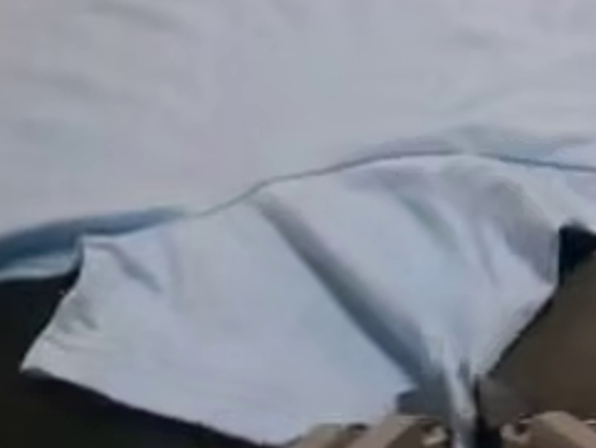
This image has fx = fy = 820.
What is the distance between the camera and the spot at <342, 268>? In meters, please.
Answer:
roughly 0.273 meters
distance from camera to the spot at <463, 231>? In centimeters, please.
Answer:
roughly 27.1 centimeters
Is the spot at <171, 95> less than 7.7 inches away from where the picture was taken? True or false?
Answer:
false
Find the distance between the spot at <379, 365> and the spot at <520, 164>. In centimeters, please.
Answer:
roughly 8.9 centimeters
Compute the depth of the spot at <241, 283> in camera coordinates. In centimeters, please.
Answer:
roughly 28.8 centimeters
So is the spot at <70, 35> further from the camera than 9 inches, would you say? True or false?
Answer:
true
